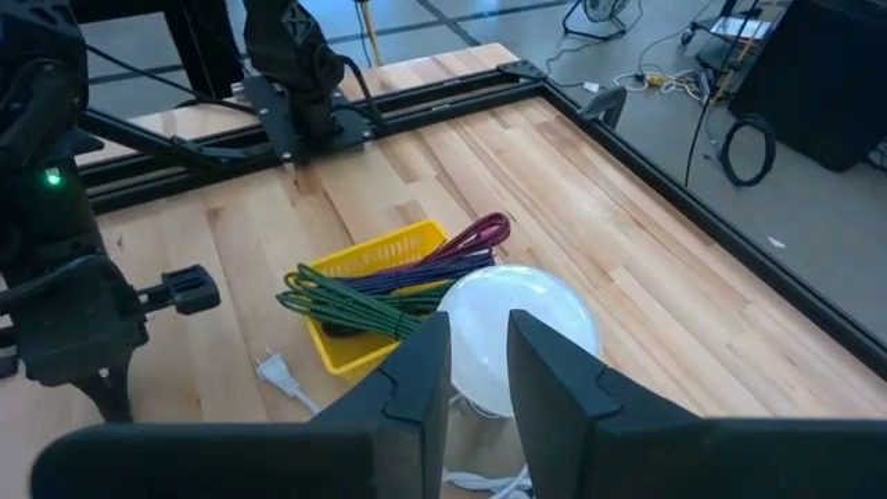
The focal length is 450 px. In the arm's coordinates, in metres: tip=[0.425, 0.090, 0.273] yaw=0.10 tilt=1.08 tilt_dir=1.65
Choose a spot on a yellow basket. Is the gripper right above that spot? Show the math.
Yellow basket: pixel (347, 264)
Where the gripper would land: below the picture
Error right in the picture ~ -0.093 m
Error up in the picture ~ 0.215 m
Picture right, in the arm's axes = (cos(yaw), sin(yaw)) = (cos(0.10), sin(0.10)) = (0.995, 0.100)
Picture up, in the arm's axes = (-sin(yaw), cos(yaw)) = (-0.100, 0.995)
Move = error right * picture right + error up * picture up = -0.093 * (0.995, 0.100) + 0.215 * (-0.100, 0.995) = (-0.114, 0.205) m
Goal = tip + move = (0.425, 0.090) + (-0.114, 0.205) = (0.311, 0.295) m
Length of the move = sqrt((-0.114)**2 + 0.205**2) = 0.235 m
Lined up (within 0.02 m)? 0.235 >= 0.02, so no
